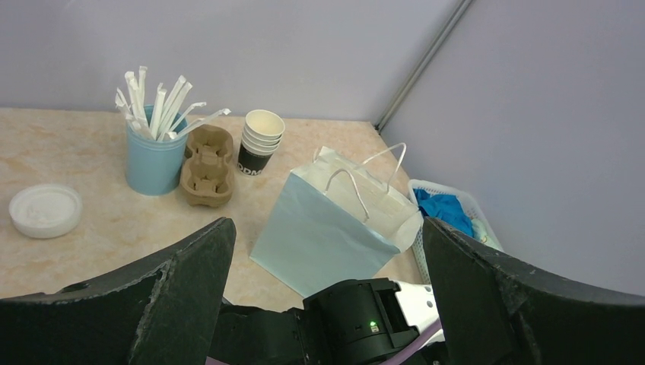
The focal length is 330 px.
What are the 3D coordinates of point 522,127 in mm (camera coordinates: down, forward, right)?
(-150, 883, 528)

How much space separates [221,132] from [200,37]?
21.9cm

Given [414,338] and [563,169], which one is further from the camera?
[563,169]

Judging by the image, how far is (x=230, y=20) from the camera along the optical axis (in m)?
0.742

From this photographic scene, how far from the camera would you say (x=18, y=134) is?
64.8cm

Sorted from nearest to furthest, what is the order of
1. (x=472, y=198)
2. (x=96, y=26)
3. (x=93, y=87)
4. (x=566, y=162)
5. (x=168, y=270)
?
(x=168, y=270) < (x=96, y=26) < (x=93, y=87) < (x=566, y=162) < (x=472, y=198)

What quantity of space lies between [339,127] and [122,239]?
2.477ft

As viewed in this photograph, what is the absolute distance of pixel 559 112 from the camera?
0.811 meters

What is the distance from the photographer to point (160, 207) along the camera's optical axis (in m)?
0.675

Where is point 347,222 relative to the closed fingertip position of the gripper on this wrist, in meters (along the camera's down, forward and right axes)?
(0.043, 0.366, 0.031)

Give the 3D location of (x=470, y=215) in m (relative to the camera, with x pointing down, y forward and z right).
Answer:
(0.100, 0.991, 0.431)

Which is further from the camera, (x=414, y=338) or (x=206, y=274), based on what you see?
(x=414, y=338)

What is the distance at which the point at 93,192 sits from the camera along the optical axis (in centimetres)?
63.6

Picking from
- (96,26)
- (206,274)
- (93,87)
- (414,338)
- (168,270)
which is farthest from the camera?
(93,87)

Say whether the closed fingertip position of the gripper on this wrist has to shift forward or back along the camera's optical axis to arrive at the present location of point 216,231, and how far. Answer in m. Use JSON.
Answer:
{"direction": "back", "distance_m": 0.024}

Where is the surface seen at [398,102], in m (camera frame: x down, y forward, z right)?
(-0.298, 1.219, 0.261)

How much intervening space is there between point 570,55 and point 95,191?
109.7cm

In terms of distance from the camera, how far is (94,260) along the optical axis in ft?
1.835

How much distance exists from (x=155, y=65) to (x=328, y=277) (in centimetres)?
61.4

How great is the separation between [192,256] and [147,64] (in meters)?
0.790

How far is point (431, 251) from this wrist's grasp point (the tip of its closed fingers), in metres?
0.046

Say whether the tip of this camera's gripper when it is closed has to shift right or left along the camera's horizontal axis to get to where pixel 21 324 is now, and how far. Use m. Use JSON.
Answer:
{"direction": "left", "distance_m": 0.045}

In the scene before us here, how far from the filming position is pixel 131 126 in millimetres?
563

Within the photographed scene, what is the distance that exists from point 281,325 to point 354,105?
39.15 inches

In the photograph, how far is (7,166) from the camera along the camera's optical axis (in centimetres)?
59.9

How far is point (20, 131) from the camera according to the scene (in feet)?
2.142

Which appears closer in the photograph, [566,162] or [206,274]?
[206,274]
